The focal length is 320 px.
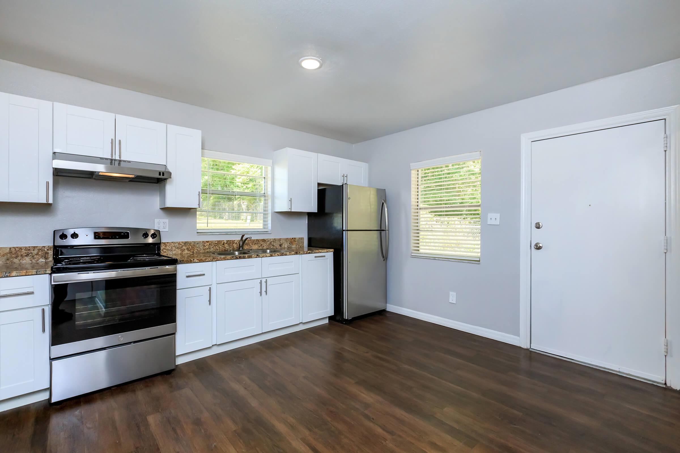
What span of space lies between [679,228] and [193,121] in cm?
438

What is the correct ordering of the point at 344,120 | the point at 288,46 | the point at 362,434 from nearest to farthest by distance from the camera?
the point at 362,434
the point at 288,46
the point at 344,120

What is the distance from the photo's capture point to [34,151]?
237 centimetres

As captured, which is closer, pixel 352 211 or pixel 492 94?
pixel 492 94

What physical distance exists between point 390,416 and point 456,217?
2.44 metres

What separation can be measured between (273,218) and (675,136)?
3806 mm

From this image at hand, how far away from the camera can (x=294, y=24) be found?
79.5 inches

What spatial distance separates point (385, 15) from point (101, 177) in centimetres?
257

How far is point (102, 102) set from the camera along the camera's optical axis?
289cm

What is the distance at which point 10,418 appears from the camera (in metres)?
2.00

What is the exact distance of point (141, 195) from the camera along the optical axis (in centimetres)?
308

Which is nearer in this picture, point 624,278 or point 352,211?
point 624,278

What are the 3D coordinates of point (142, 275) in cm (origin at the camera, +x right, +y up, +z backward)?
(-152, -38, -248)

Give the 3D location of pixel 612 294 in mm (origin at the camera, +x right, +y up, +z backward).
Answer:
(2288, -568, -2709)

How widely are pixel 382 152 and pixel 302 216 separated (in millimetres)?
1478

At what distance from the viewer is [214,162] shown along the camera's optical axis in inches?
142

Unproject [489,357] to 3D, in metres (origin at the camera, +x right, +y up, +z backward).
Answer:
(1.37, -1.20, -2.97)

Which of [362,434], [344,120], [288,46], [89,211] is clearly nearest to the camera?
[362,434]

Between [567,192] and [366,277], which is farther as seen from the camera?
[366,277]

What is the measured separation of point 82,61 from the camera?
8.14 feet

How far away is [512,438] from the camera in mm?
1847

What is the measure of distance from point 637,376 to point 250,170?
418 centimetres

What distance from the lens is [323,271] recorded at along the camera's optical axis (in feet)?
12.8
